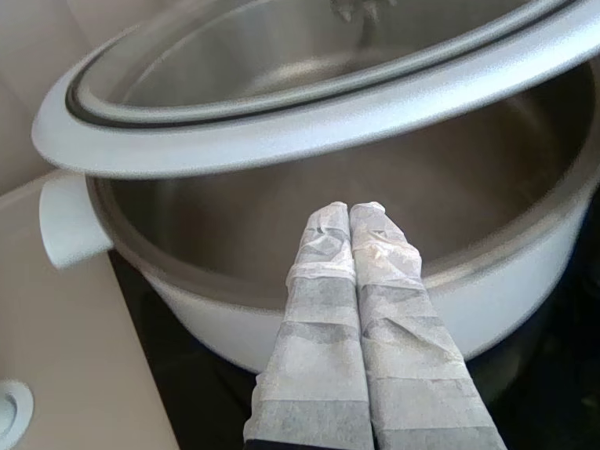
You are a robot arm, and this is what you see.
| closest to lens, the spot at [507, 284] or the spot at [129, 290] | the spot at [507, 284] |
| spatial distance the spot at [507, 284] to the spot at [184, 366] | 208 mm |
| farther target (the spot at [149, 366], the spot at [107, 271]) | the spot at [107, 271] |
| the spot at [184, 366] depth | 335 mm |
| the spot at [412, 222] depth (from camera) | 364 mm |
